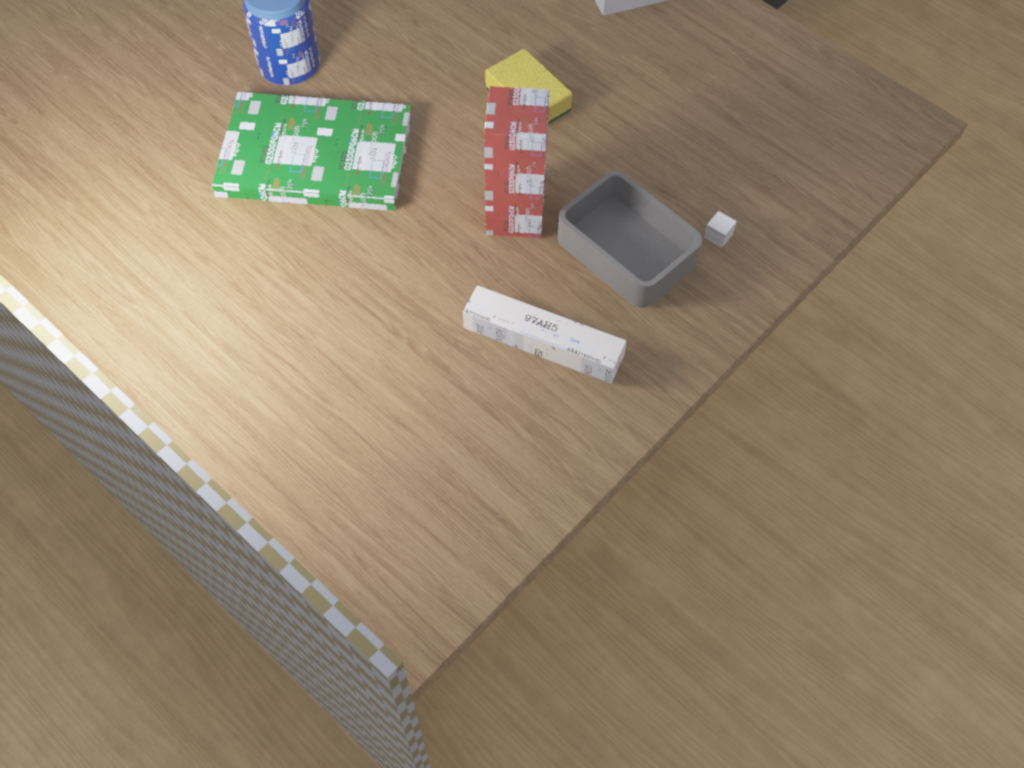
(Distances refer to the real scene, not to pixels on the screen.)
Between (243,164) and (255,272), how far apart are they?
163 millimetres

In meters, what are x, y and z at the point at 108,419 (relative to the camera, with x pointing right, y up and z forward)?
(-0.446, -0.039, 1.265)

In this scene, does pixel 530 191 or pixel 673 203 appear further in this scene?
pixel 673 203

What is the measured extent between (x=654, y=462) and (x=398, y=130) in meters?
0.784

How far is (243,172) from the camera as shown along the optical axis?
1524 millimetres

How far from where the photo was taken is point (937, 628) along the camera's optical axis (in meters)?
1.879

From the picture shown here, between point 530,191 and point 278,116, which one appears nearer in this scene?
point 530,191

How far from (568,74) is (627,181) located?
252 millimetres

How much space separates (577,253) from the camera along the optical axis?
1478mm

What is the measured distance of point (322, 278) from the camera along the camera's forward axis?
1470 millimetres

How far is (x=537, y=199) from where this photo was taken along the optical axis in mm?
1435

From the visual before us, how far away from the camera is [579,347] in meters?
1.378

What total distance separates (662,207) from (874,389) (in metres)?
0.824

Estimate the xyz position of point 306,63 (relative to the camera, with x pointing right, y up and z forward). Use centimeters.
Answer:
(-28.9, 45.1, 160.9)

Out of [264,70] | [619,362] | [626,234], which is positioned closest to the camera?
[619,362]

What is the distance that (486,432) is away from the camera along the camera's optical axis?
53.63 inches

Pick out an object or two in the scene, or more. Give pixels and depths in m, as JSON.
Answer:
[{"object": "box", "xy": [515, 160], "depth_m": 1.374}, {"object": "tray", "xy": [629, 239], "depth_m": 1.501}]

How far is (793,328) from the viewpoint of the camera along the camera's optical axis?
2.166 meters
